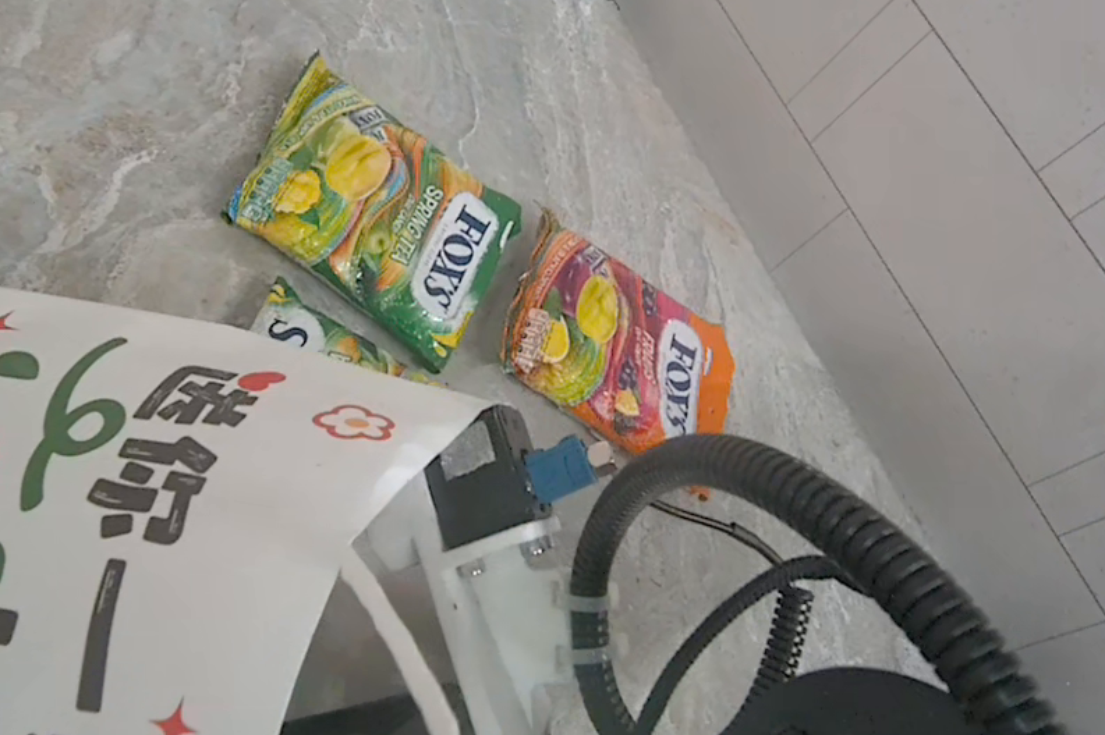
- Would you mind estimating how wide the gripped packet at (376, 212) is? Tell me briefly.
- About 6.1 inches across.
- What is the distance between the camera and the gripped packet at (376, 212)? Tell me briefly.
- Roughly 21.4 inches.
